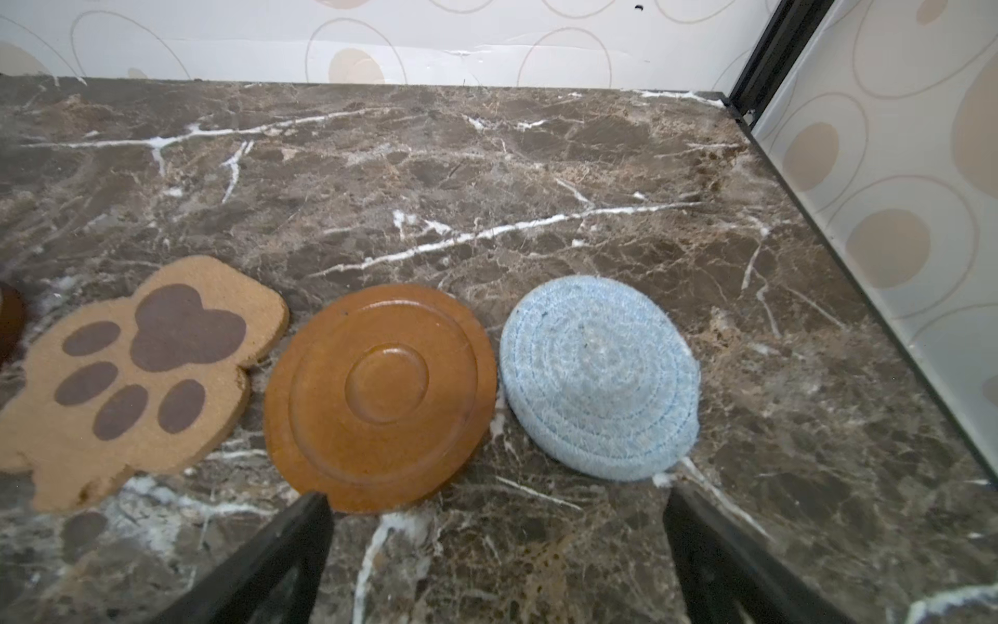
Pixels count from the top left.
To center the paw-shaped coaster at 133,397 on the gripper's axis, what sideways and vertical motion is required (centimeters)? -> 17.1 cm left; 2.1 cm down.
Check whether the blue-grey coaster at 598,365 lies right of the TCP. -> Yes.
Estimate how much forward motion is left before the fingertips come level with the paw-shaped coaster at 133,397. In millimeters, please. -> 71 mm.
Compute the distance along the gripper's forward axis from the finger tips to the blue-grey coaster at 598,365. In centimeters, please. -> 9.1 cm.
